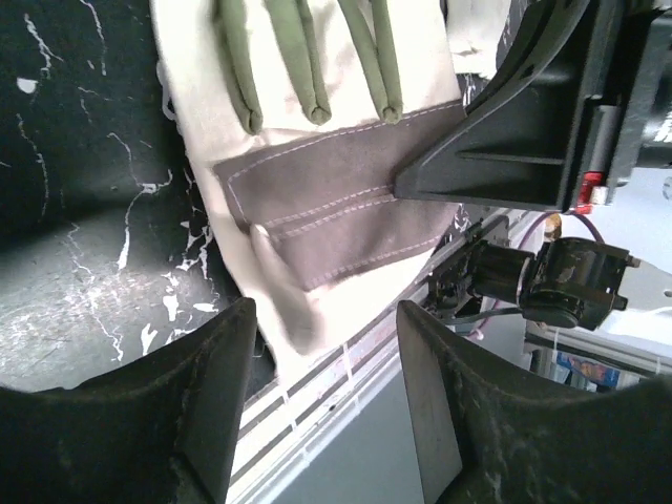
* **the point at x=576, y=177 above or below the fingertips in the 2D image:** above
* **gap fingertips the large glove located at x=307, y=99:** 4in
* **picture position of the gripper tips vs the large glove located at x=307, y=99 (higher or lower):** lower
